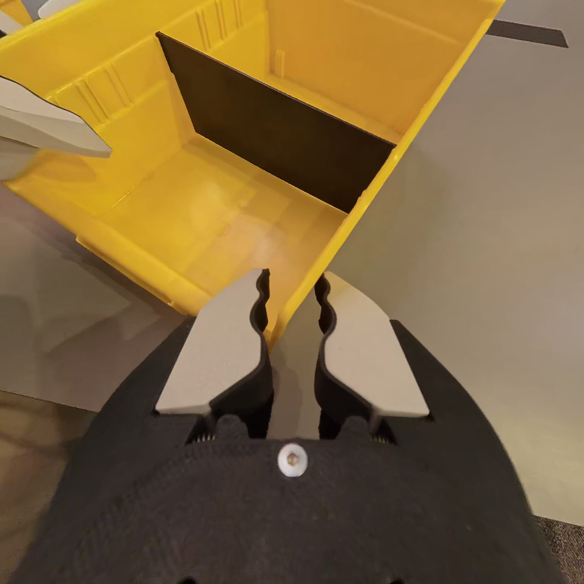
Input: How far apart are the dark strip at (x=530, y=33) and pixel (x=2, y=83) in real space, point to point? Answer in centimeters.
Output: 61.5 cm
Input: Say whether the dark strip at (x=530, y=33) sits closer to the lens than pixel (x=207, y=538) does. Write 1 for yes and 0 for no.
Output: 0
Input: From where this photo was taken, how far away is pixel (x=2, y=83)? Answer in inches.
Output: 4.7 in
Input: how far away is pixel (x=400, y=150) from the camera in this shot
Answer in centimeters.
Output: 12.3 cm
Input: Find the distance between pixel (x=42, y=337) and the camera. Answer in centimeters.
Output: 17.6 cm
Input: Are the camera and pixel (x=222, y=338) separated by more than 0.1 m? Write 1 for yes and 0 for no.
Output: 0
